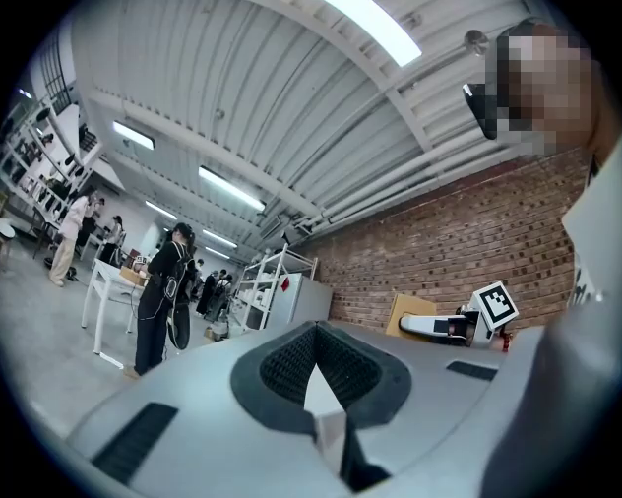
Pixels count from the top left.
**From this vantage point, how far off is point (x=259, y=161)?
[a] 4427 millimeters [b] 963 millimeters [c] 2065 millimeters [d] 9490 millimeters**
[c] 2065 millimeters

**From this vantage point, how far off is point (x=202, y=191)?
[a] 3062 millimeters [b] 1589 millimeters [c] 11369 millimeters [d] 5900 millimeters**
[a] 3062 millimeters

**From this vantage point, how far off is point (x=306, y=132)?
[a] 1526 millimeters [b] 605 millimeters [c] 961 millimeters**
[a] 1526 millimeters

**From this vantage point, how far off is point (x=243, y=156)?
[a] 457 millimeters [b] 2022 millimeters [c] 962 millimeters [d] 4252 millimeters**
[b] 2022 millimeters

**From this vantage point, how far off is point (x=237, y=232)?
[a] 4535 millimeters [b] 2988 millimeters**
[a] 4535 millimeters

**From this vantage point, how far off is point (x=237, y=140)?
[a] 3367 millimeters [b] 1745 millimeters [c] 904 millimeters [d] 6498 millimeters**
[b] 1745 millimeters

